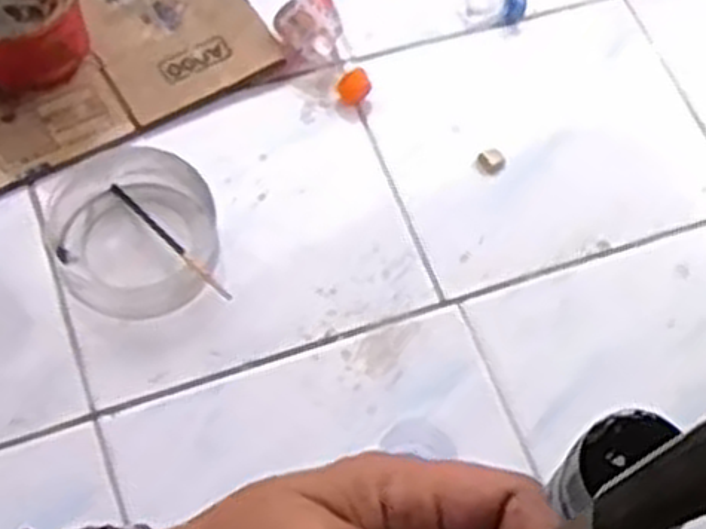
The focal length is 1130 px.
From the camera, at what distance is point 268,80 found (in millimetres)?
1070

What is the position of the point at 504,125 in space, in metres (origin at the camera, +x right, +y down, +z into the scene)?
(0.141, -0.128, 1.050)

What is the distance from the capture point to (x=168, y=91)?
1.055m

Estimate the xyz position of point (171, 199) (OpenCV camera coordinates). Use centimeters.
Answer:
(-15.8, -5.6, 99.9)

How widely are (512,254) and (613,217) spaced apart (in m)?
0.098

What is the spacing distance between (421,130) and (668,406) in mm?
346

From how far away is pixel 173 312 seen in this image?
0.949 meters

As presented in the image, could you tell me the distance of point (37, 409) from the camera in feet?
2.946

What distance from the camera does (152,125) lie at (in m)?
1.048

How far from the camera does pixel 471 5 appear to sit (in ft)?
3.640

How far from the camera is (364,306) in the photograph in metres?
0.963

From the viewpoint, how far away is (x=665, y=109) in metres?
1.072

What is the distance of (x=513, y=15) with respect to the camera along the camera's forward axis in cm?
111.0

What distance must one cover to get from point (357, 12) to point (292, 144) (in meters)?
0.156

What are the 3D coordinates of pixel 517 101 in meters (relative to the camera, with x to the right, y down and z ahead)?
(0.156, -0.152, 1.069)
